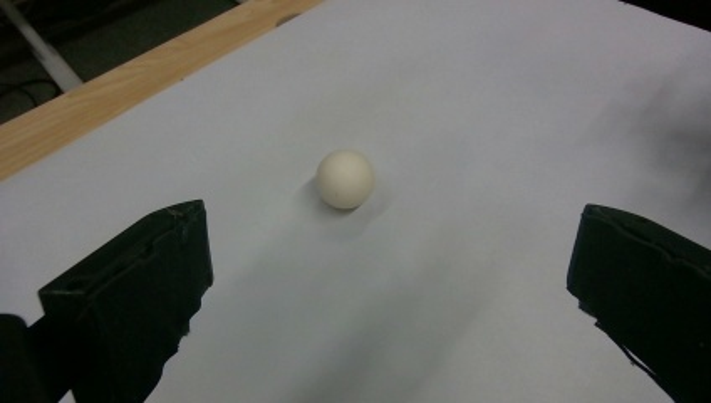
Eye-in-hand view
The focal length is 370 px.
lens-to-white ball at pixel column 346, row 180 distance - 9 inches
